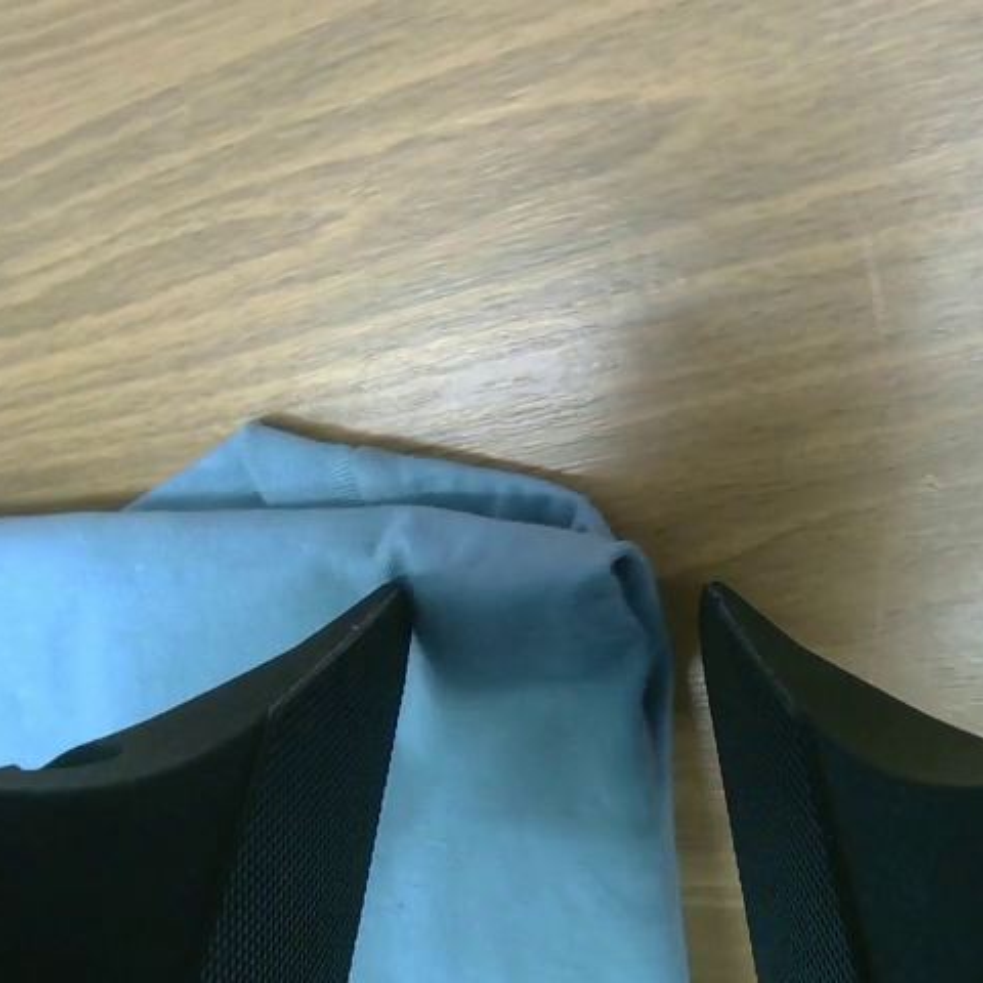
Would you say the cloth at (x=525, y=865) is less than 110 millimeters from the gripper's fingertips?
yes

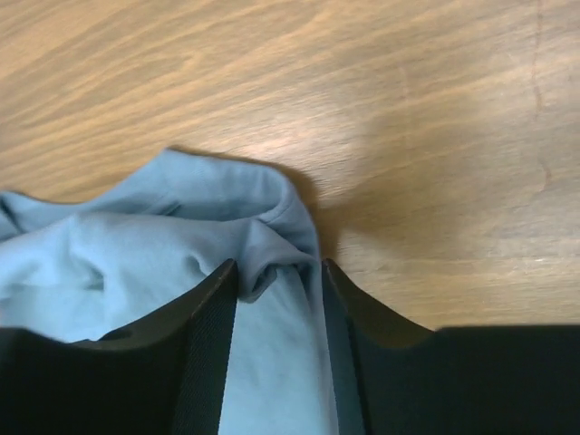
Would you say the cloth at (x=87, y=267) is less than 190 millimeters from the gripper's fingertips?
yes

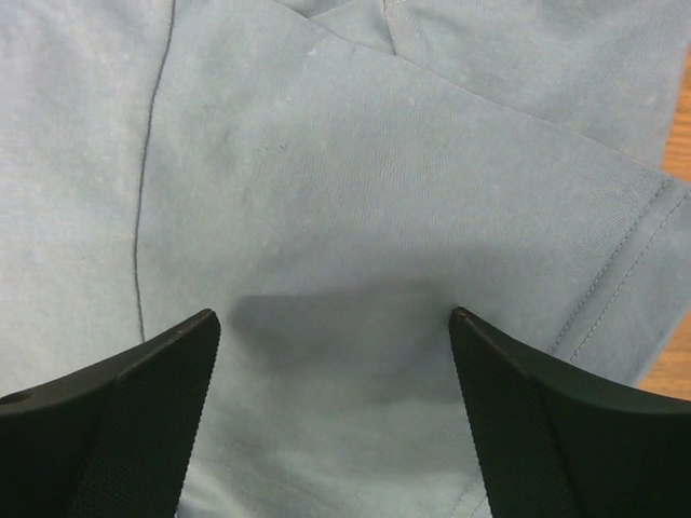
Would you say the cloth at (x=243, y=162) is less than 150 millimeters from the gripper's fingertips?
yes

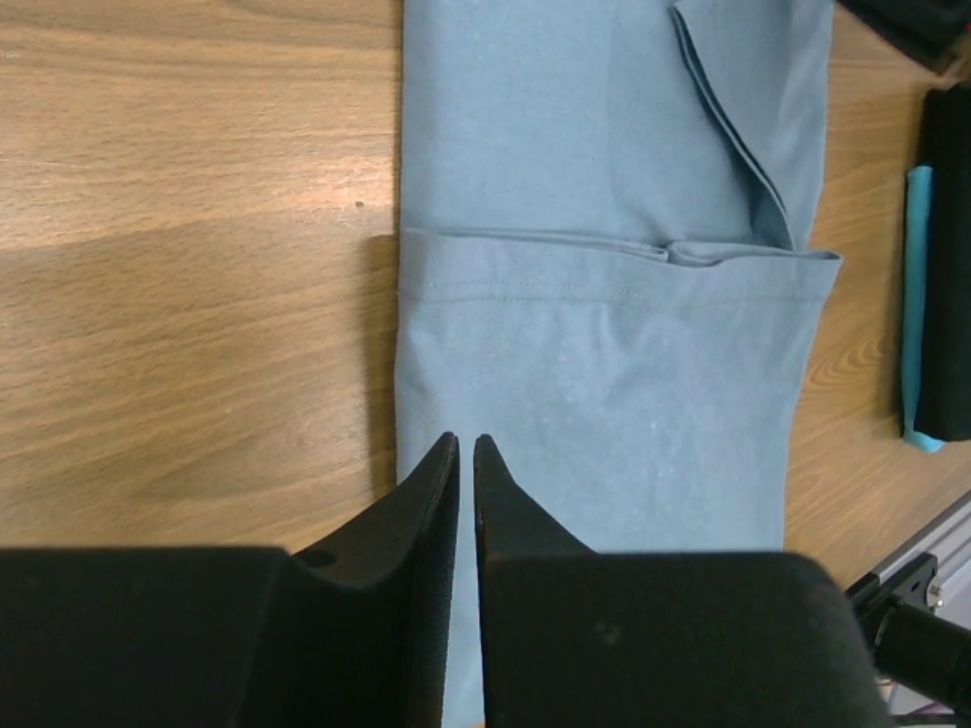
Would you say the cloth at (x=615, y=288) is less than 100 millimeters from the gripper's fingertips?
no

